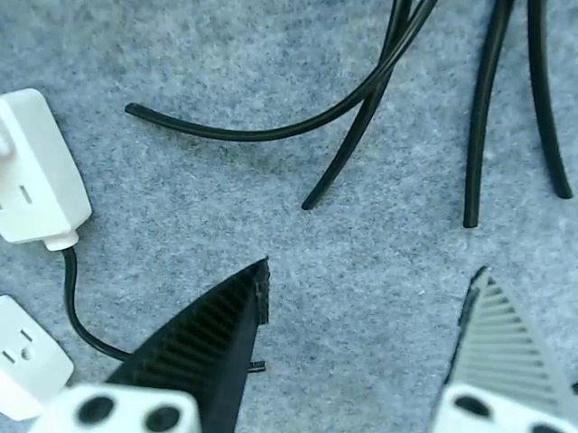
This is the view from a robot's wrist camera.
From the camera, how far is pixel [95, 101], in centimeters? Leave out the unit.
14.8

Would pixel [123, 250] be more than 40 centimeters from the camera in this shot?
No.

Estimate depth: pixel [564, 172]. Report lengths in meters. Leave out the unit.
0.147

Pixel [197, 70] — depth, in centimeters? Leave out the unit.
14.2

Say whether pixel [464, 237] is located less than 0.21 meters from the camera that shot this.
Yes.

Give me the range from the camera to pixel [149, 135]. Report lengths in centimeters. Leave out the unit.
15.2

